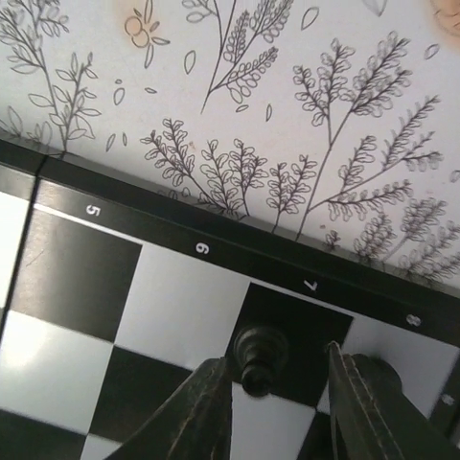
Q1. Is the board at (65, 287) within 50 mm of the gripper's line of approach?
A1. no

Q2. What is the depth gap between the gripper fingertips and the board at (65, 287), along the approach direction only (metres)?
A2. 0.026 m

